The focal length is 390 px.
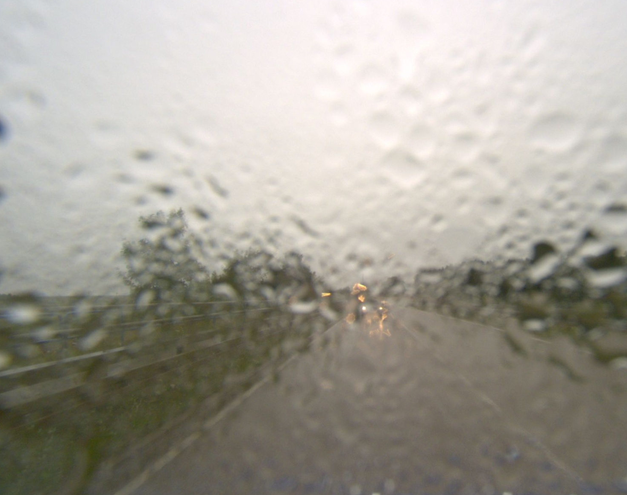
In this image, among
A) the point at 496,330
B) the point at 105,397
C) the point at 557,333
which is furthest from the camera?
the point at 496,330

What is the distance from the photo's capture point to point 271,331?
12.8 metres

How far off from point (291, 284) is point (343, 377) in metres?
41.1

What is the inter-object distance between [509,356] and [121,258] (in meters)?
17.0

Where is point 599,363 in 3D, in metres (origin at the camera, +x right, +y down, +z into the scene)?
(6.36, 2.53, 7.52)

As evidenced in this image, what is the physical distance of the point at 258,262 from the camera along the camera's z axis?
32.2 metres

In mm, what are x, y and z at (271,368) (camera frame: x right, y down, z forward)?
(-929, 2821, 8999)

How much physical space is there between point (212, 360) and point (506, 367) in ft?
20.2

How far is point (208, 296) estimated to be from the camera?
2390cm

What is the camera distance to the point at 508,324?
16.5 meters

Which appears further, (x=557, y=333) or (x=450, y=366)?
(x=557, y=333)

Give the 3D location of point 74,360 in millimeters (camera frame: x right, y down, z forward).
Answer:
(-5431, 2662, 9746)

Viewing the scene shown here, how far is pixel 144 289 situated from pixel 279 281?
96.5 feet

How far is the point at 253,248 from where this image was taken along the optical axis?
31.8 metres

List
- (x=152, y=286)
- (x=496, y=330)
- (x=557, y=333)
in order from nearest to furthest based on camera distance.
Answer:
(x=557, y=333)
(x=496, y=330)
(x=152, y=286)

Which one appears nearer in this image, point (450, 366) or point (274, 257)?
point (450, 366)

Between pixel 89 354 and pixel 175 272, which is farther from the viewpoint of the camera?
pixel 175 272

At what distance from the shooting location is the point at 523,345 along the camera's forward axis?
1067cm

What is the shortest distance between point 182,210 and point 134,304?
5.56m

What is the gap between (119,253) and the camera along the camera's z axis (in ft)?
65.8

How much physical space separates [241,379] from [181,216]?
14329 millimetres

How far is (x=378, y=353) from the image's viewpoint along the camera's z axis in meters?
10.5

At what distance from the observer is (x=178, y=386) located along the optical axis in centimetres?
616
